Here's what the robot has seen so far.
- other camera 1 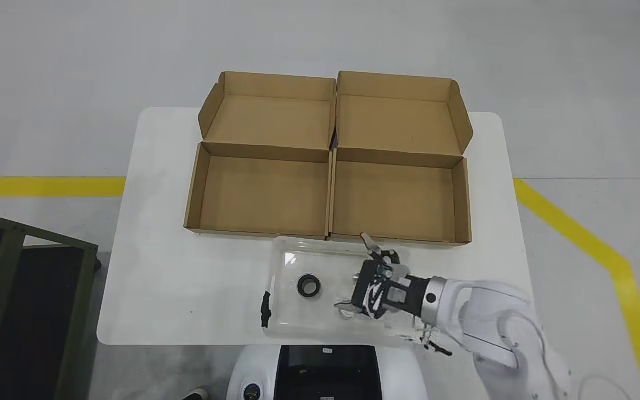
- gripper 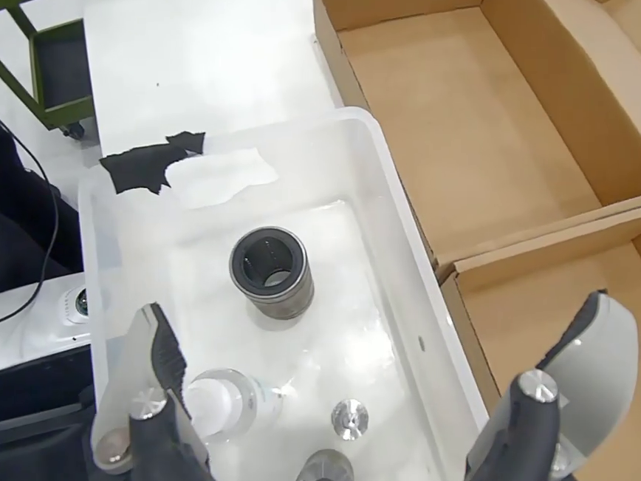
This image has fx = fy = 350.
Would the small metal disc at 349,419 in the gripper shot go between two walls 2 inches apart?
Yes.
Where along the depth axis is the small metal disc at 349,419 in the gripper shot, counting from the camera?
10.6 inches.
